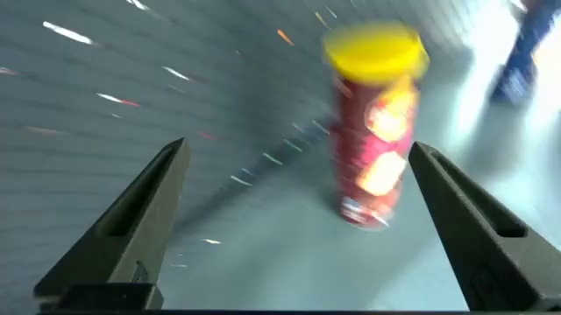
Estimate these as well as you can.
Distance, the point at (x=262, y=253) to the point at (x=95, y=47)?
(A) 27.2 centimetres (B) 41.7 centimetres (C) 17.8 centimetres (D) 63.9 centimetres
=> A
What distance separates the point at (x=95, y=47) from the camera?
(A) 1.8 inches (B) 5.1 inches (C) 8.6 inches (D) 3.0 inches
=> C
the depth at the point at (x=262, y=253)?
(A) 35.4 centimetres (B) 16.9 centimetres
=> A
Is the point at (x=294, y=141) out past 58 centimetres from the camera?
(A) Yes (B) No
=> B
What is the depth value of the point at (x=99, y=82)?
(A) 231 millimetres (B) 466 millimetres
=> A
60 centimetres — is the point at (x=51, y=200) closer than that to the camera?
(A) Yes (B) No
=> A
